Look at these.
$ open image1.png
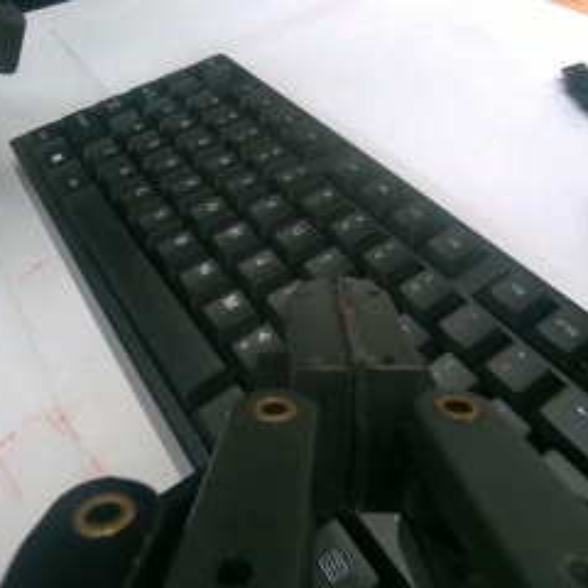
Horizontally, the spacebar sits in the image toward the left.
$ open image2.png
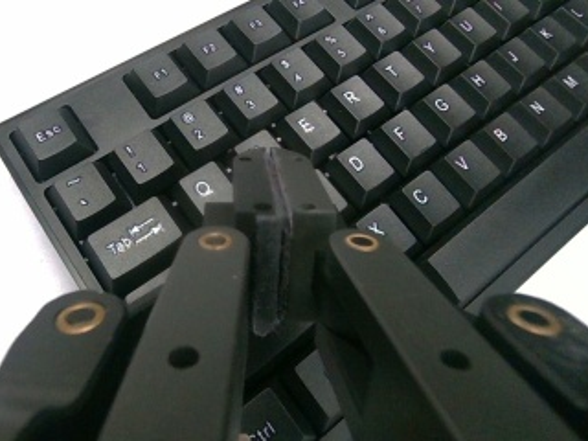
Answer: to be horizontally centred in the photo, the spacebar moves left.
